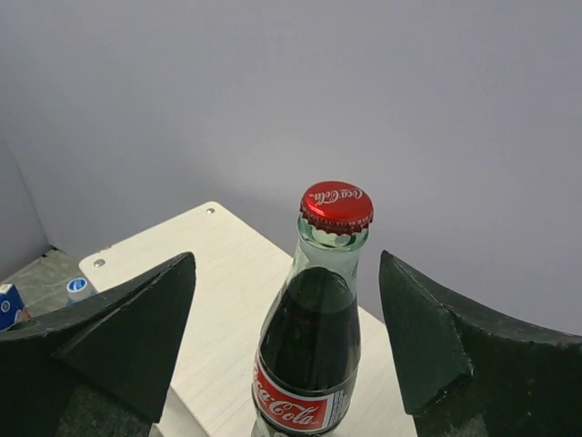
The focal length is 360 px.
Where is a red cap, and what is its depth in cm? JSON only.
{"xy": [336, 207], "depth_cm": 13.1}
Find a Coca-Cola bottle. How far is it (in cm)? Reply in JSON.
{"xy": [307, 352], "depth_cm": 16.3}
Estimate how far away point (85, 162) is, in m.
0.69
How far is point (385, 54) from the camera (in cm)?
35.9
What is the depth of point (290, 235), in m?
0.54
